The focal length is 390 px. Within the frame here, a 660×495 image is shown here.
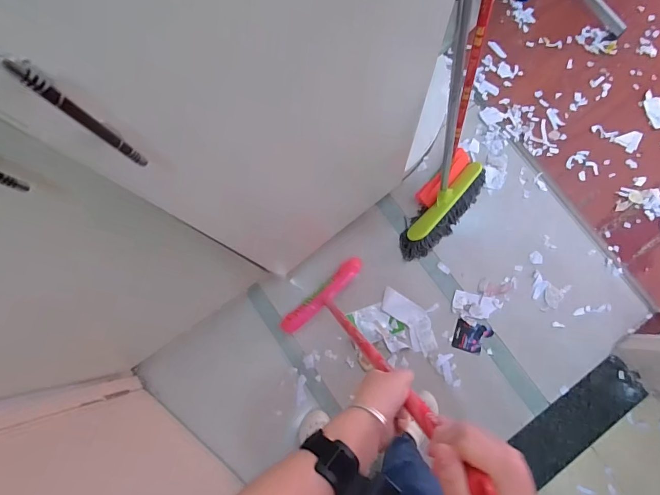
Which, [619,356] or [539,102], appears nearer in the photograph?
[619,356]

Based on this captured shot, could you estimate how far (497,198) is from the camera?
1349mm

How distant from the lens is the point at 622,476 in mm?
1164

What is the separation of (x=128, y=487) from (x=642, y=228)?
5.600 ft

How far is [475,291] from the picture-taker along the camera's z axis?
1292 millimetres

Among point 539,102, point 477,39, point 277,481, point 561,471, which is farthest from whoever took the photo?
point 539,102

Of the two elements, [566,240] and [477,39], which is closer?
[477,39]

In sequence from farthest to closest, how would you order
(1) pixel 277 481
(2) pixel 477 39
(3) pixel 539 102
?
(3) pixel 539 102 → (2) pixel 477 39 → (1) pixel 277 481

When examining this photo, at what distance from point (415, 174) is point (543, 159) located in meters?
0.484

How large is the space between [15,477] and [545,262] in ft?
4.775

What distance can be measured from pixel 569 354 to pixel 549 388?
0.139 m

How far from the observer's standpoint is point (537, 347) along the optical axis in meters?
1.249

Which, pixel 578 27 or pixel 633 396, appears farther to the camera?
pixel 578 27

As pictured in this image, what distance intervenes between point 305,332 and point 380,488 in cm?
96.5

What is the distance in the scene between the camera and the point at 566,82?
1.392 metres

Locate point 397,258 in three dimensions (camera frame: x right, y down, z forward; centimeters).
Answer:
(24.5, 3.7, 134.0)

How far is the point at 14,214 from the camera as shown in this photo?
0.389 m

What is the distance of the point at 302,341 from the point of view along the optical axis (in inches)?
52.06

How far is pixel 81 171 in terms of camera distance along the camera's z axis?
453 mm

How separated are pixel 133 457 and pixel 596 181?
162.6 cm

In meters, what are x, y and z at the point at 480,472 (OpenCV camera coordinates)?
(0.117, 0.174, 0.286)

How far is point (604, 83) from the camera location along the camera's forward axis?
1368 mm

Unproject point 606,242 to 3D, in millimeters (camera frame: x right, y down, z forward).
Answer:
(1005, -17, 1291)
